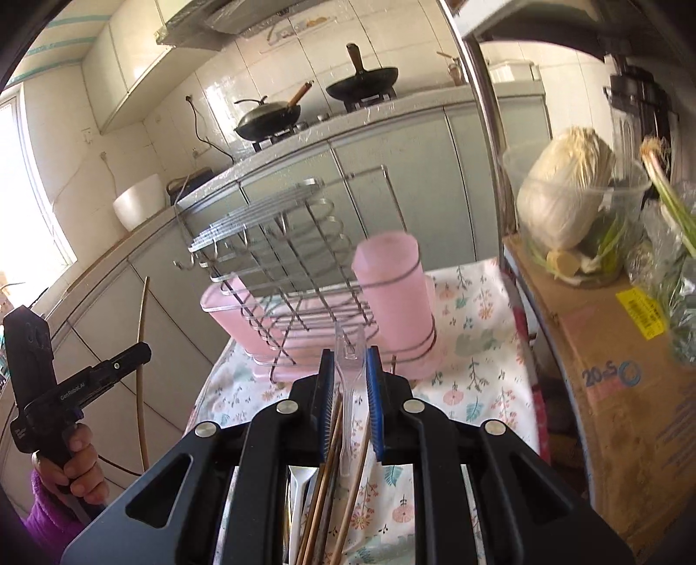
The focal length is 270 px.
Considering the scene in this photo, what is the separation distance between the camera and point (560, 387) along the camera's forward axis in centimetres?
24.1

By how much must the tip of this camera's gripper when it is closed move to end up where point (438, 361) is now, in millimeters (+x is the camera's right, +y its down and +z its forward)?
(98, 47, 154)

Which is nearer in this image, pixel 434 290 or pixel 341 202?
pixel 434 290

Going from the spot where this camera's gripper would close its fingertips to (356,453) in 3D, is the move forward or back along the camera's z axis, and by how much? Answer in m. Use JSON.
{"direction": "forward", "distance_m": 0.126}

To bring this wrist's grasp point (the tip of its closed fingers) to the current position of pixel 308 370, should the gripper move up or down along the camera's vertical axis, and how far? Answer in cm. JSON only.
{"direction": "down", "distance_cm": 7.1}

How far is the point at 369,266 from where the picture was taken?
222 mm

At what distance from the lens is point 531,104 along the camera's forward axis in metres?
0.563

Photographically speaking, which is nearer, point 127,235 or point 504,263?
point 504,263

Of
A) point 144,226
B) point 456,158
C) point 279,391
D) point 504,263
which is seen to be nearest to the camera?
point 279,391

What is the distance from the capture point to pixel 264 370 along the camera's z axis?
1.186 ft

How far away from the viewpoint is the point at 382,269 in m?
0.215

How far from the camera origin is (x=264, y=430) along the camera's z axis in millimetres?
66

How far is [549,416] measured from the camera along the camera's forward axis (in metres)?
0.217

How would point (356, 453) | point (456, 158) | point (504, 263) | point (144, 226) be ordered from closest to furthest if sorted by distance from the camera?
point (356, 453) → point (504, 263) → point (456, 158) → point (144, 226)

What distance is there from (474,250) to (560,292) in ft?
2.376

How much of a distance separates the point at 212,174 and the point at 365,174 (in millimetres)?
1015

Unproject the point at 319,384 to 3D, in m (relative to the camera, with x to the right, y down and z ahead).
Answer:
(-0.011, 0.036, 0.094)

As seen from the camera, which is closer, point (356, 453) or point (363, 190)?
point (356, 453)

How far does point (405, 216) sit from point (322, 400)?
2.961 feet

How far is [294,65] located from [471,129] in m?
0.995

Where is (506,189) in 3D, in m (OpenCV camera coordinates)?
(0.260, -0.163, 0.372)

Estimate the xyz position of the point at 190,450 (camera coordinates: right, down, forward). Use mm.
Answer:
(-45, 46, 55)

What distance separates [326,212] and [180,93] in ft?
4.515

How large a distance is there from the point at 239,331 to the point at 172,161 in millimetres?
1765

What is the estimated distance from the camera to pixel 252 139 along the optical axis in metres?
1.019

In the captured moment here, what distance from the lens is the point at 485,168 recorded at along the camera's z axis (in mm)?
750

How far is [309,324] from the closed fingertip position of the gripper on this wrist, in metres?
0.270
